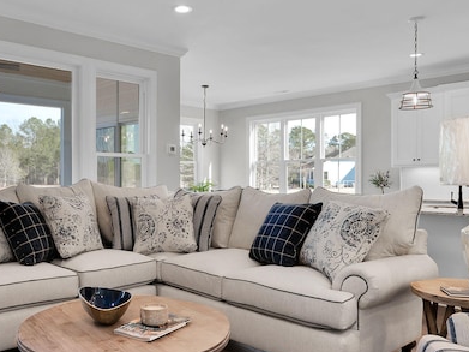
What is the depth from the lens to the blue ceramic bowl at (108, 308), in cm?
201.4
